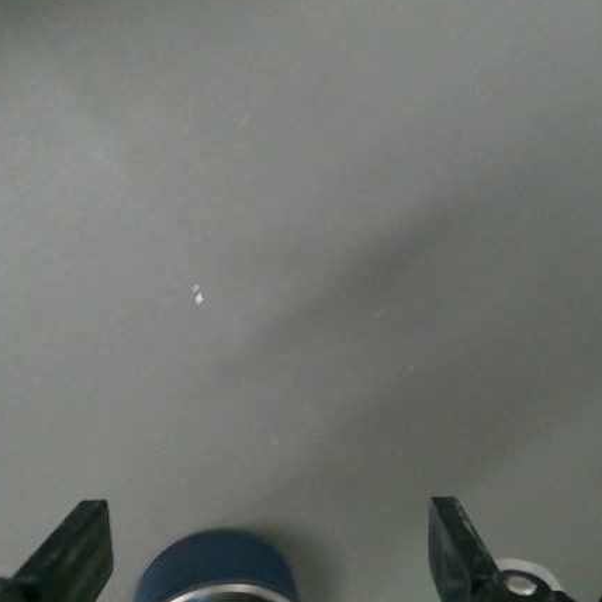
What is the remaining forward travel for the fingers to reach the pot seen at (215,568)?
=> about 299 millimeters
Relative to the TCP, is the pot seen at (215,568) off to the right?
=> nope
